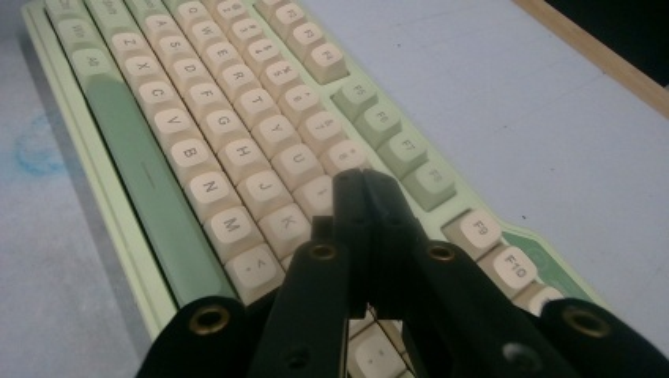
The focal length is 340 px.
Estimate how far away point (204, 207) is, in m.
0.13
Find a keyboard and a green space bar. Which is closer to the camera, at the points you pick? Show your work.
Keyboard: at (224, 107), depth ≈ 15.8 cm
Green space bar: at (188, 263), depth ≈ 11.9 cm
Compare the depths: 11.9 < 15.8
Closer: green space bar
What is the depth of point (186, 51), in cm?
17.2
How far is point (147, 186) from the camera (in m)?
0.13
